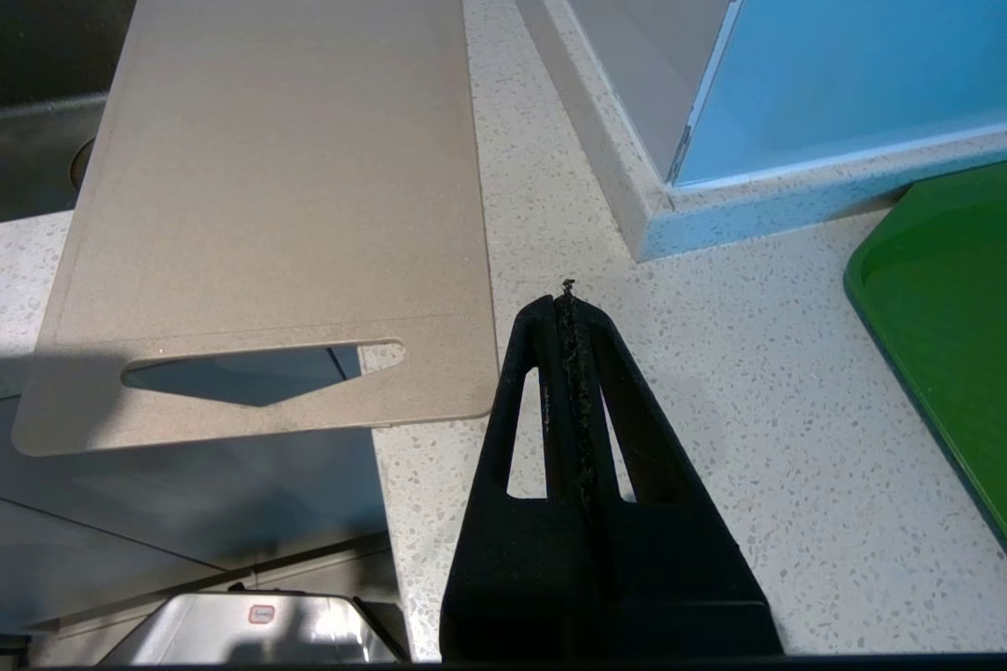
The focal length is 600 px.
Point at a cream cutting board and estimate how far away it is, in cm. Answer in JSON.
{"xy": [280, 187], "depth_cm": 38.6}
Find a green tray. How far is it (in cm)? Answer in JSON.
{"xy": [996, 373], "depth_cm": 33.6}
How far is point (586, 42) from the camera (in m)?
0.383
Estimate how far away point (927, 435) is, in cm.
31.9
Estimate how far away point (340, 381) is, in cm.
34.4
